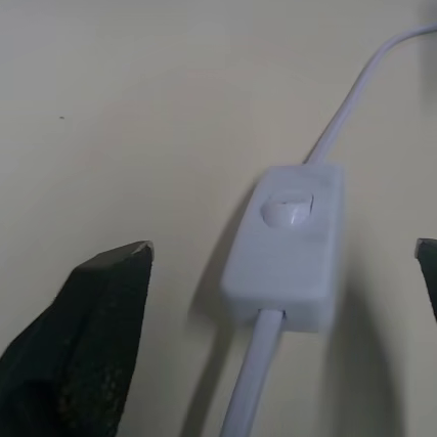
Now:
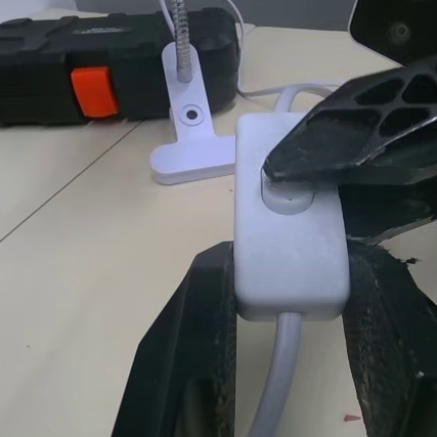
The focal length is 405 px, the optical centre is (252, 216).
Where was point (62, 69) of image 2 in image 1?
out of view
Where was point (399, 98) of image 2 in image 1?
moved
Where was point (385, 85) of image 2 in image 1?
moved
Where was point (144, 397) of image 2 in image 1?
on the gripper
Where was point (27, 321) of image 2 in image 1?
[43, 99]
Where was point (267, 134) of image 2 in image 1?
moved
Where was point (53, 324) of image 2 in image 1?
[86, 108]
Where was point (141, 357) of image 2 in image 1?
on the gripper
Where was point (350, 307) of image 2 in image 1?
on the gripper
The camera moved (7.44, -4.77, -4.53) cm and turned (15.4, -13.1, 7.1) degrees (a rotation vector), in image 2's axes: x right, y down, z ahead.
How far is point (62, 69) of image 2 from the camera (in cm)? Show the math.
Same point in image 1: out of view, so can't triangulate
Depth ≈ 31.8 cm
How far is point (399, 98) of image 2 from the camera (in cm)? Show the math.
Same point in image 1: it moved, so can't triangulate
Depth ≈ 8.3 cm
